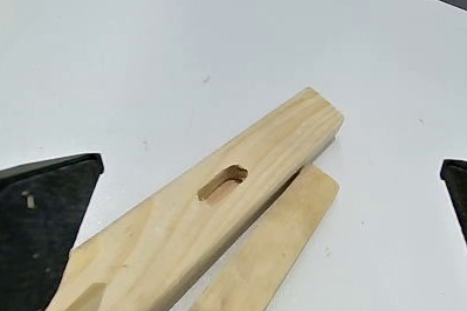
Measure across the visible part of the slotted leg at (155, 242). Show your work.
Physical size ≈ 4.2 cm
Edge pixels: (126, 213), (196, 281)
Size in the image = √((196 - 126)² + (281 - 213)²) = 98 px
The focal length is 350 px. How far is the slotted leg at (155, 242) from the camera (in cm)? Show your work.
Distance from the camera = focal length × physical size / size in the image = 350 × 4.2 / 98 = 15.0 cm
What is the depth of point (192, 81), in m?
0.242
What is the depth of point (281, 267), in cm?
17.1
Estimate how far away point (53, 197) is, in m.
0.078
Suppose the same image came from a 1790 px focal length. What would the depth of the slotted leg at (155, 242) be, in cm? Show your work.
Distance from the camera = focal length × physical size / size in the image = 1790 × 4.2 / 98 = 76.7 cm
